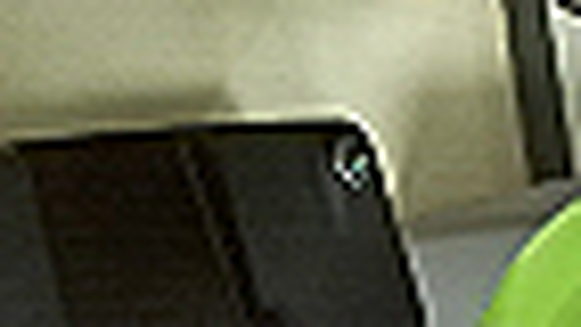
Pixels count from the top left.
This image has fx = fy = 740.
**Question:** Say whether the spot at column 380, row 61 sits closer to the lens than the spot at column 339, row 159 does.
A: Yes
B: No
**Answer:** B

**Question:** What's the depth to the spot at column 257, row 143?
A: 77.5 cm
B: 139.6 cm
C: 43.0 cm
**Answer:** A

**Question:** From where this photo was taken, how far away is the spot at column 470, row 110?
A: 429.6 cm
B: 150.4 cm
C: 254.2 cm
**Answer:** B

